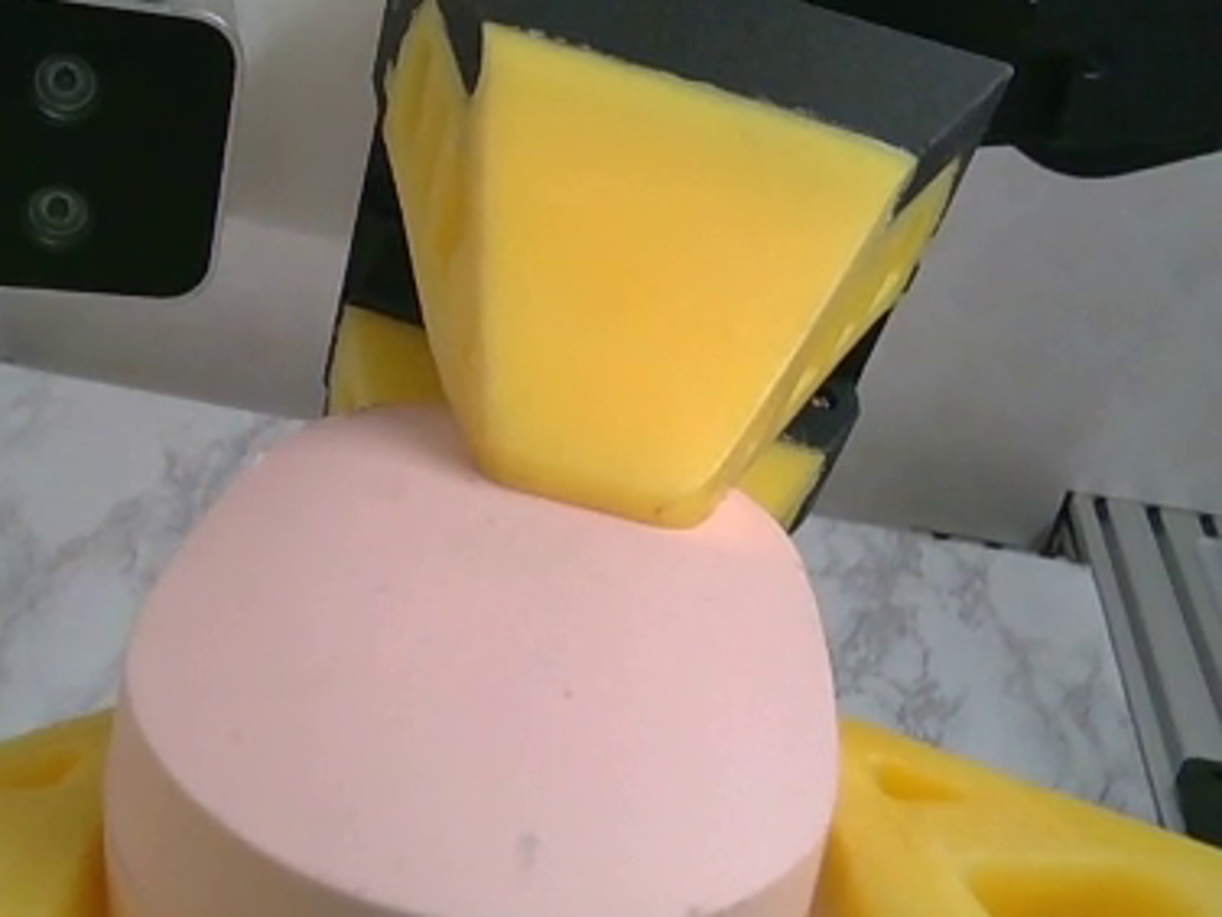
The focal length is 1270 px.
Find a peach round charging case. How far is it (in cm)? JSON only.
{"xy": [472, 762], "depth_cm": 5.8}
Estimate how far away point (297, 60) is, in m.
0.173
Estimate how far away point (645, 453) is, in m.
0.084
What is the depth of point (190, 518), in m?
0.676
